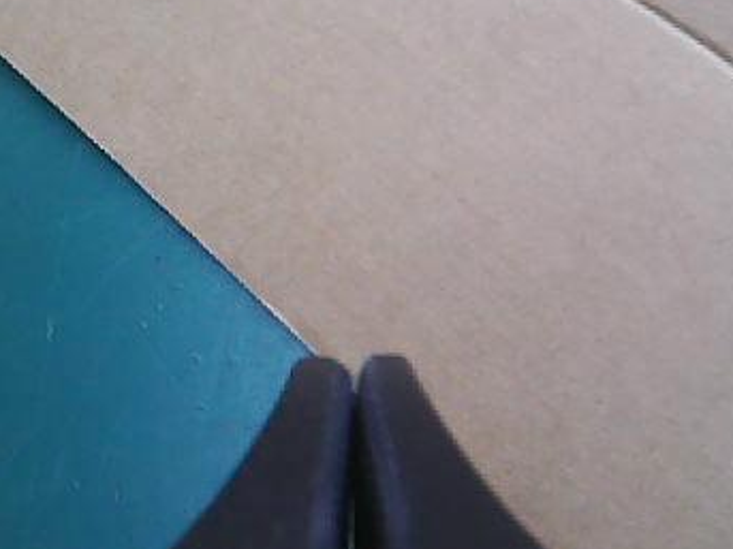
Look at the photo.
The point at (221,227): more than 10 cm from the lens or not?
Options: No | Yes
Yes
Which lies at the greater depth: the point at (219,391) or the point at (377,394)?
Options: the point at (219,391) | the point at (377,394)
the point at (219,391)
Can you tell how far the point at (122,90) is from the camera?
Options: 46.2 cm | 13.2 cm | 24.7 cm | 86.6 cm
24.7 cm
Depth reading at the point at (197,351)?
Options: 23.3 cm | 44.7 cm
23.3 cm
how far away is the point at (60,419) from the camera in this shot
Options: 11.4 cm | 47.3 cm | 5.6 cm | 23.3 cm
23.3 cm
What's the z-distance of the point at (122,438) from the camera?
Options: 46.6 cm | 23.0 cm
23.0 cm
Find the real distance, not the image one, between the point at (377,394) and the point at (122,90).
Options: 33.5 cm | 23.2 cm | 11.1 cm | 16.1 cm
16.1 cm
